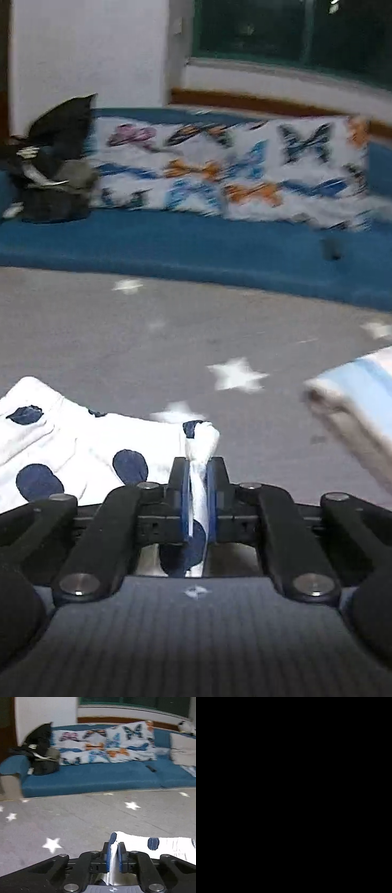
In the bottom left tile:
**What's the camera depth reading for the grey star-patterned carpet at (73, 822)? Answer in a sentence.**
The distance from the camera to the grey star-patterned carpet at (73, 822) is 20.9 cm.

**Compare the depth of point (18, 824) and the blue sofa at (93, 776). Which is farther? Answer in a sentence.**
Between point (18, 824) and the blue sofa at (93, 776), the greater distance from the camera belongs to the blue sofa at (93, 776).

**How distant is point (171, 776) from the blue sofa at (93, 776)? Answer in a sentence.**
The blue sofa at (93, 776) and point (171, 776) sit about 69.5 cm from each other.

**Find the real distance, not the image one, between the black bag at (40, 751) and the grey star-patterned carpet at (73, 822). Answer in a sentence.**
Between the black bag at (40, 751) and the grey star-patterned carpet at (73, 822), the distance is 112.3 cm.

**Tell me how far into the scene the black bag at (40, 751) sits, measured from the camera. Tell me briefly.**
The black bag at (40, 751) sits 115.0 cm from the camera.

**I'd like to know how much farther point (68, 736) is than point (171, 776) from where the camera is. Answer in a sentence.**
Along the optical axis, point (68, 736) is offset behind point (171, 776) by 21.6 cm.

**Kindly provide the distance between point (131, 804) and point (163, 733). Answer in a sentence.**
Measured point to point, point (131, 804) and point (163, 733) are 168.6 cm apart.

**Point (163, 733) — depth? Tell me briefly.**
The distance from the camera to point (163, 733) is 155.9 cm.

